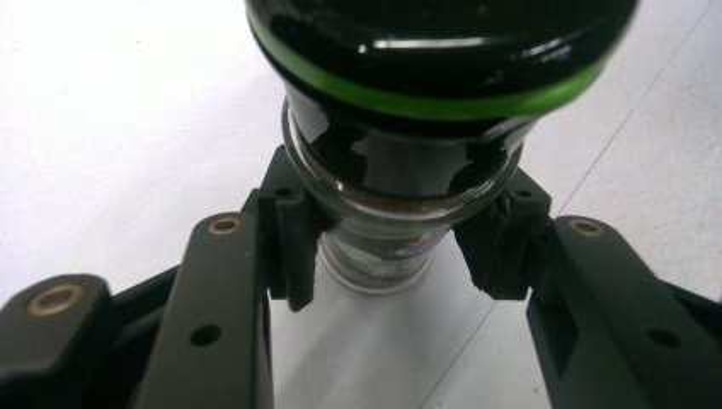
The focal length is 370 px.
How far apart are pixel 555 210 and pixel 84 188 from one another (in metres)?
0.183

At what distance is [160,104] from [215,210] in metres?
0.058

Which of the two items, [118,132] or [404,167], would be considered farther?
[118,132]

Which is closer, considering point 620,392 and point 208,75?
point 620,392

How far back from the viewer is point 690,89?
0.549 ft

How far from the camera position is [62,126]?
0.501 ft

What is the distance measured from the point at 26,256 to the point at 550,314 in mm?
167

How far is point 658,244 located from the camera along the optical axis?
13.8 centimetres

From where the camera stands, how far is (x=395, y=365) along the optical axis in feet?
0.393

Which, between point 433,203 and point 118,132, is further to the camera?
point 118,132

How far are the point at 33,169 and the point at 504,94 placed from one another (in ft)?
0.596

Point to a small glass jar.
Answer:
(387, 225)

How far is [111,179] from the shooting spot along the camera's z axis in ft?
0.472

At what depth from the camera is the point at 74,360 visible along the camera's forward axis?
42mm

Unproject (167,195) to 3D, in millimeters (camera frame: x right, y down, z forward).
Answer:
(-75, -4, 142)

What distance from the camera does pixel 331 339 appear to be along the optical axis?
0.402 ft

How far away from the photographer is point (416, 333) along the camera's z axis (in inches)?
4.87

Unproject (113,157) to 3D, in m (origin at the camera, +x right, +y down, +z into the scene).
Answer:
(-0.100, -0.019, 0.148)
